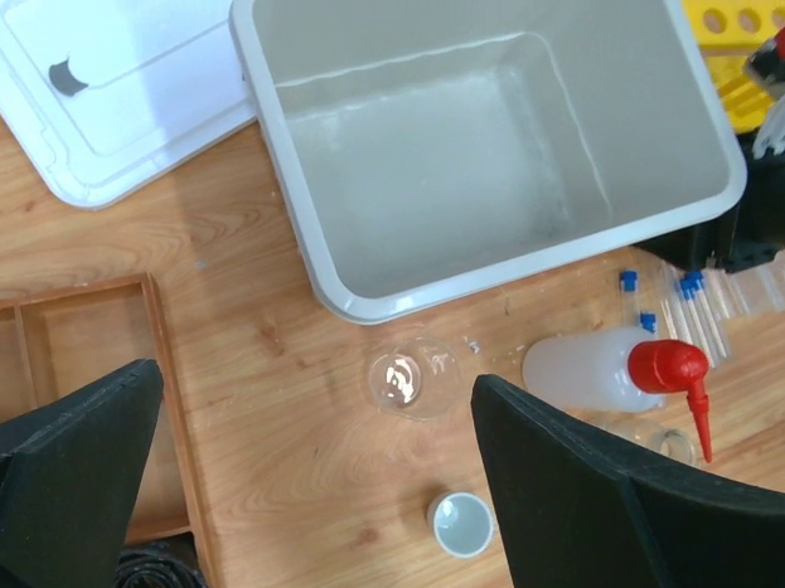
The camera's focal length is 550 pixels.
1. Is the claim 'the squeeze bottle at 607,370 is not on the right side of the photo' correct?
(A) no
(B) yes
(A)
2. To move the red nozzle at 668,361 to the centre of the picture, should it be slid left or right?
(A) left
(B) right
(A)
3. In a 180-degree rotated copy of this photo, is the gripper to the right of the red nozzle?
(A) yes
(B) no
(A)
